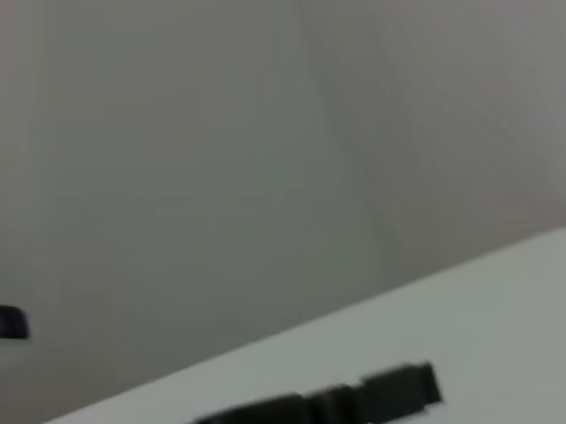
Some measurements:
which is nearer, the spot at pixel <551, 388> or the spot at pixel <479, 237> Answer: the spot at pixel <551, 388>
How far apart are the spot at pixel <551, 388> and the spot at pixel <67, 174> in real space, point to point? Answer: approx. 52.7 centimetres
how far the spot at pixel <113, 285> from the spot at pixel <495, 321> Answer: approx. 43.2 centimetres
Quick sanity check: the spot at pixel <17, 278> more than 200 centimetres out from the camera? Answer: no
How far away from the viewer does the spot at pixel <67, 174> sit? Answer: approx. 91.3 centimetres
